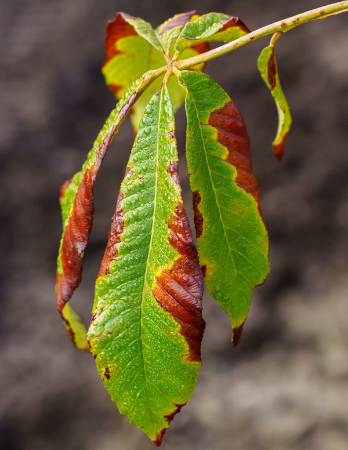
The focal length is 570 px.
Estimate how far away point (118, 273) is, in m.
0.214
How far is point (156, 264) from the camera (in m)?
0.213
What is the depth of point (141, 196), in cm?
21.7
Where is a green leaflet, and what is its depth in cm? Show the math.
Pixel: (149, 285)
Opposite edges: (146, 433), (163, 88)
Apparent size = √((163 - 146)² + (433 - 88)²) = 345 px
True size ≈ 13.0 cm
Depth = focal length · true size / apparent size = 570 · 13.0 / 345 = 21.5 cm
